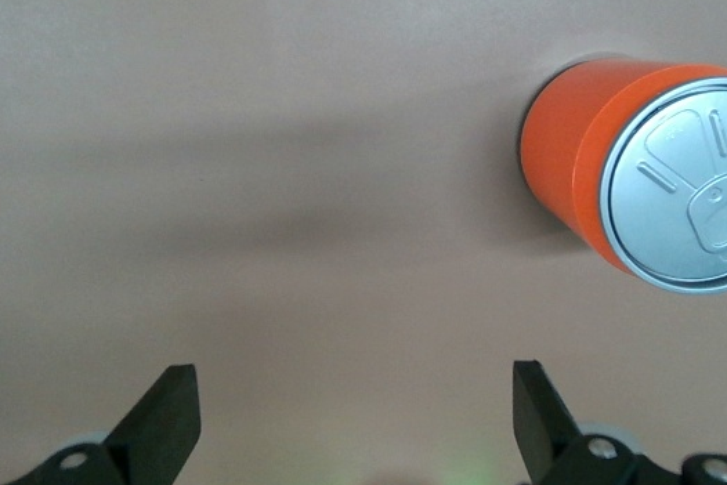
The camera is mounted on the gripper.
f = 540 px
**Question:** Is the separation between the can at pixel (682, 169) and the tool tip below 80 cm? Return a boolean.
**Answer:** True

